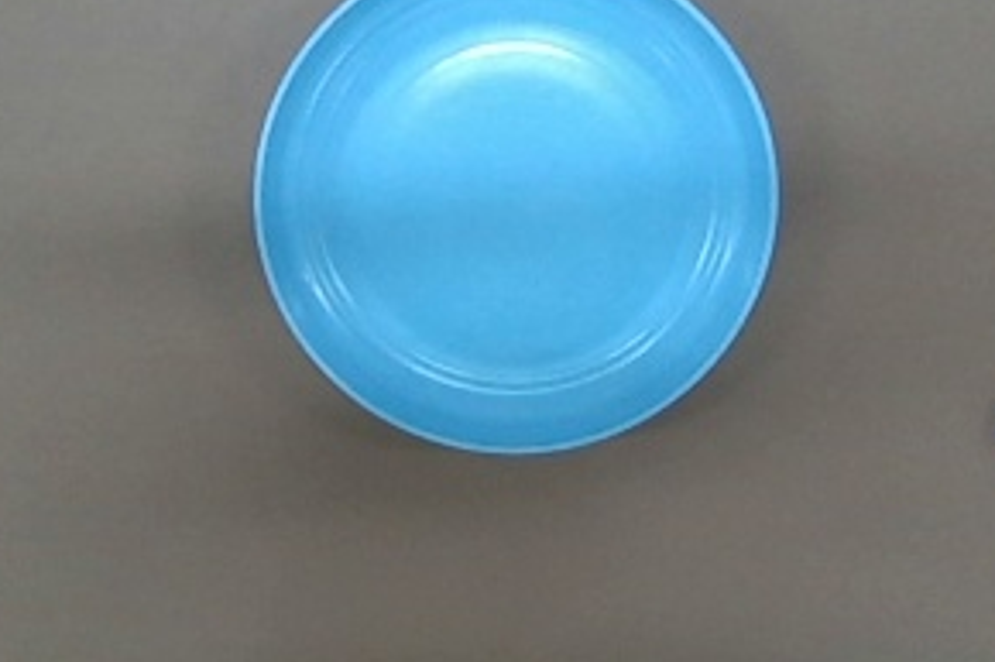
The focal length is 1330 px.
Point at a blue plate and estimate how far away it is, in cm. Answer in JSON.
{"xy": [516, 176], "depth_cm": 51.8}
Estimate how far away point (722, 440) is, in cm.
54.8
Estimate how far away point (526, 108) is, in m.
0.513
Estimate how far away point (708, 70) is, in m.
0.499
